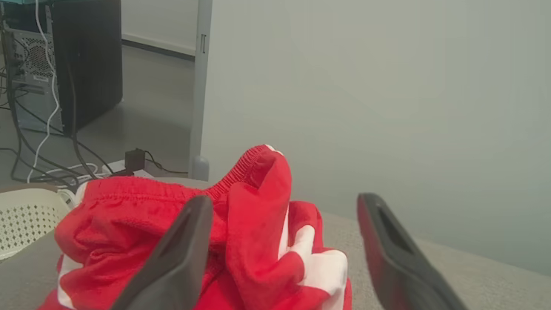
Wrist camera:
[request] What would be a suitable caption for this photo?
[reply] A crumpled red and white garment sits on a grey surface in front of a robot's gripper.
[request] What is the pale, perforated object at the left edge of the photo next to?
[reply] It is next to the heap of red and white fabric.
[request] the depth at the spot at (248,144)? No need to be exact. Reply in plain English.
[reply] It's 79 centimetres away.
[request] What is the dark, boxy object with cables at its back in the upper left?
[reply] A computer tower
